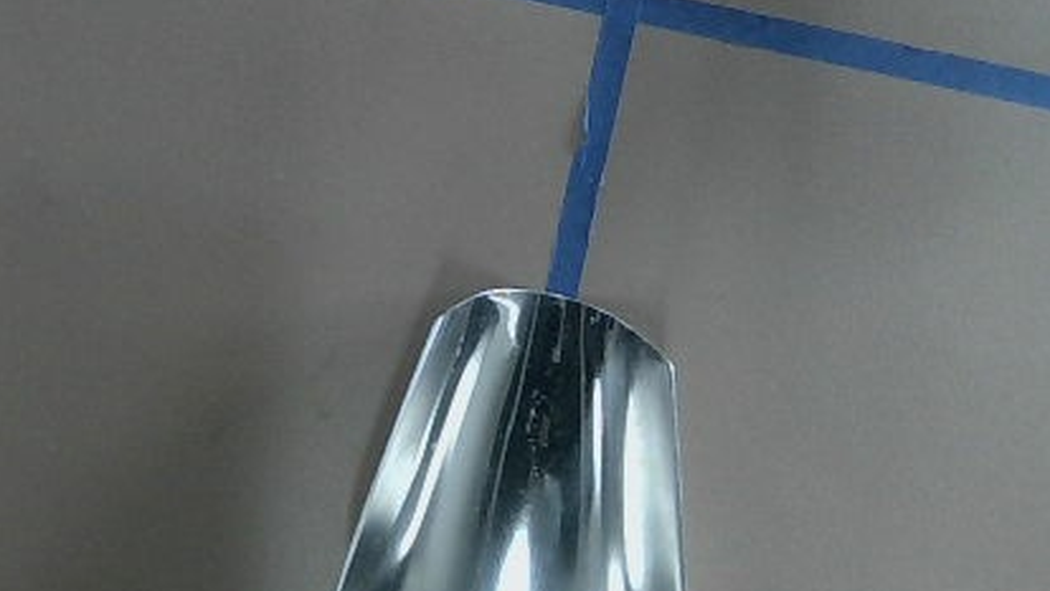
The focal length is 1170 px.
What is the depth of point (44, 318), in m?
0.349
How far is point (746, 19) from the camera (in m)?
0.350
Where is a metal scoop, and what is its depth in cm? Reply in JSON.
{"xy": [511, 587], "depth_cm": 33.0}
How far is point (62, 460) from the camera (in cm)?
35.1
